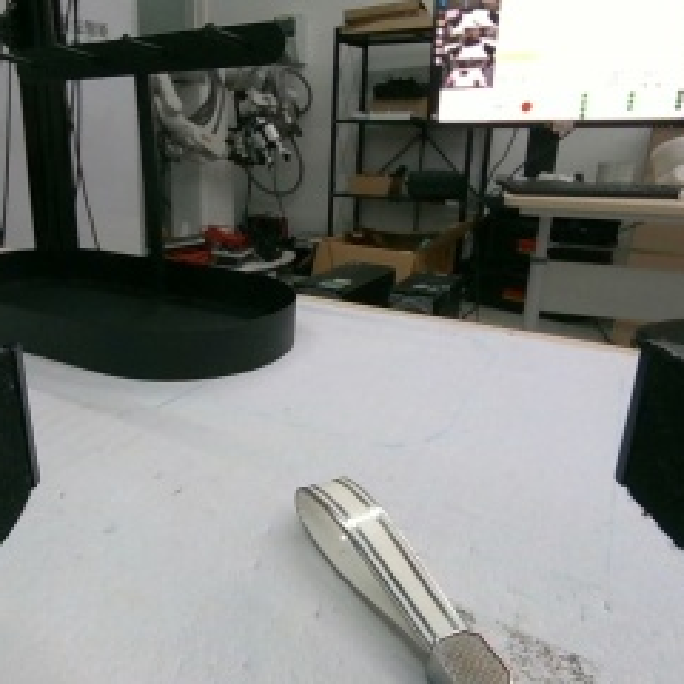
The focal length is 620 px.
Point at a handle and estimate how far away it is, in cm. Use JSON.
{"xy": [383, 568], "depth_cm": 17.8}
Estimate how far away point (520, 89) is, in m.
1.597
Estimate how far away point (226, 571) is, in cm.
19.9
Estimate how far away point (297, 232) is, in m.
3.720
